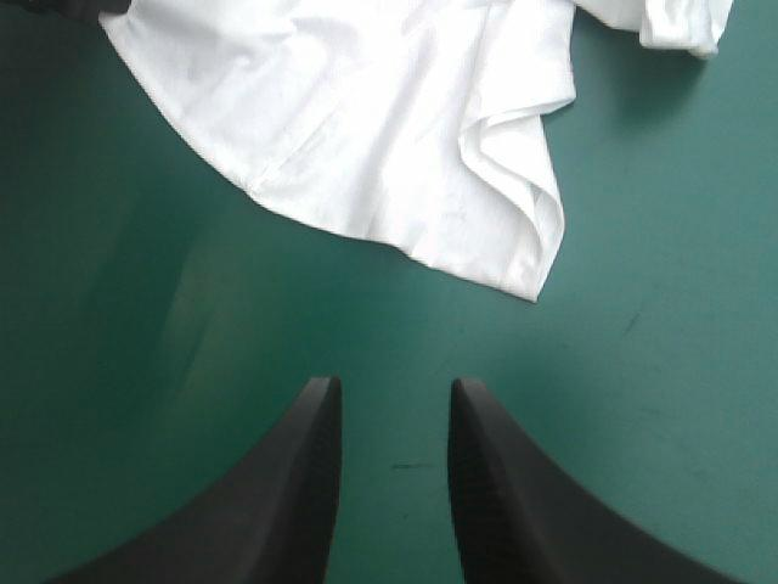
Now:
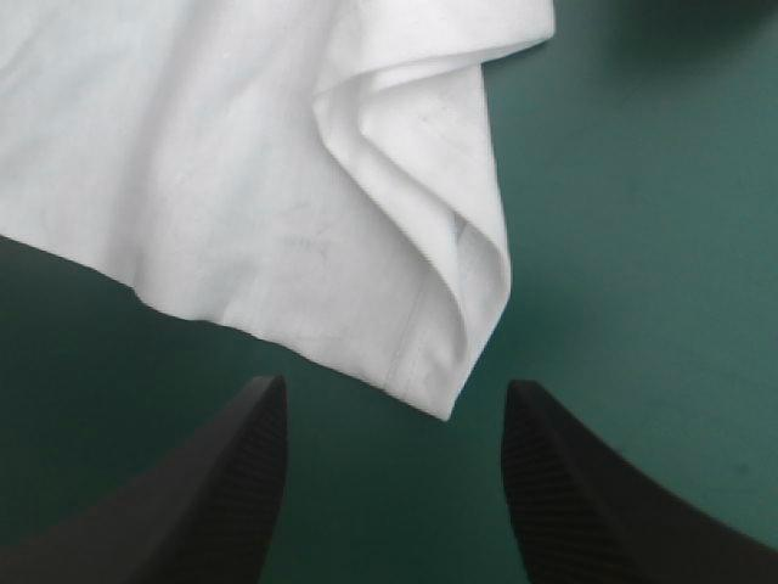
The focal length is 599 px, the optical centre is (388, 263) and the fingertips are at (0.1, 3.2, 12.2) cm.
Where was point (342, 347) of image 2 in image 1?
[475, 266]
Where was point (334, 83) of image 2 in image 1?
[468, 125]
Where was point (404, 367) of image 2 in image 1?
[510, 271]
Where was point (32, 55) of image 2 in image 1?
[320, 133]
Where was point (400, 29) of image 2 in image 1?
[499, 97]
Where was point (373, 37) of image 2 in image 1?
[486, 101]
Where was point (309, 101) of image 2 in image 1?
[455, 139]
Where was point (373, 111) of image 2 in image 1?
[487, 138]
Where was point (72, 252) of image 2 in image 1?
[330, 226]
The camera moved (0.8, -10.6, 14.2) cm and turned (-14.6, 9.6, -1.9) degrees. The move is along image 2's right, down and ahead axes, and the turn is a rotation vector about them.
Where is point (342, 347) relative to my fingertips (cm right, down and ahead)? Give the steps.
Same point in image 1: (475, 266)
Lens distortion: small
With the camera's turn undone = (475, 266) rotated by (14.6, -9.6, 1.9) degrees = (377, 112)
Shift in y = 112 - 347 = -235 px
Pixels from centre = 112 - 263 = -151 px
Depth = (focal length * move down - pixels from centre * move ahead) / shift = (599 * (-10.6) - (-151) * 14.2) / (-235) = (-6349.4 - (-2144.2)) / (-235) = -4205.2 / (-235) = 17.9 cm
Right of the camera = (x - centre x) * depth / focal length = (342 - 388) * 17.9 / 599 = -1.4 cm
Down from the camera = (y - centre y) * depth / focal length = (347 - 263) * 17.9 / 599 = 2.5 cm
Offset = (right, down, depth) - fingertips = (-1.4, 2.5, 17.9) - (0.1, 3.2, 12.2) = (-1.5, -0.7, 5.7) cm
Between the fingers? no
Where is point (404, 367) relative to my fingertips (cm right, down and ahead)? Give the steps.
Same point in image 1: (510, 271)
Lens distortion: small
With the camera's turn undone = (510, 271) rotated by (14.6, -9.6, 1.9) degrees = (412, 119)
Shift in y = 119 - 367 = -248 px
Pixels from centre = 119 - 263 = -144 px
Depth = (focal length * move down - pixels from centre * move ahead) / shift = (599 * (-10.6) - (-144) * 14.2) / (-248) = (-6349.4 - (-2044.8)) / (-248) = -4304.6 / (-248) = 17.4 cm
Right of the camera = (x - centre x) * depth / focal length = (404 - 388) * 17.4 / 599 = 0.5 cm
Down from the camera = (y - centre y) * depth / focal length = (367 - 263) * 17.4 / 599 = 3.0 cm
Offset = (right, down, depth) - fingertips = (0.5, 3.0, 17.4) - (0.1, 3.2, 12.2) = (0.4, -0.2, 5.2) cm
Between the fingers? no
